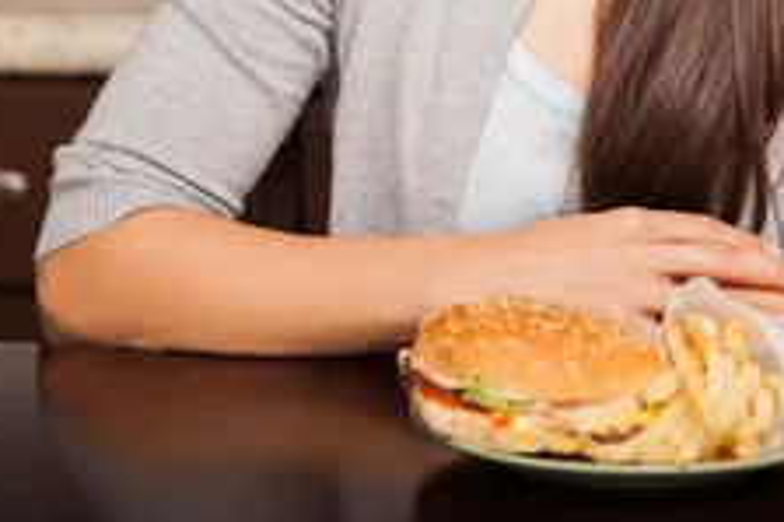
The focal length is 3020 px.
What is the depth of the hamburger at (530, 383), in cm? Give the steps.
Opposite edges: (400, 353), (648, 389)
Real size ≈ 12.4 cm
Size in pixels = √((648 - 400)² + (389 - 353)²) = 251 px
Depth = focal length · real size / size in pixels = 3020 · 12.4 / 251 = 149.2 cm
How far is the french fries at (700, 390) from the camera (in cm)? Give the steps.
Opposite edges: (594, 445), (766, 444)
Real size ≈ 8.2 cm
Size in pixels = √((766 - 594)² + (445 - 444)²) = 172 px
Depth = focal length · real size / size in pixels = 3020 · 8.2 / 172 = 144.0 cm
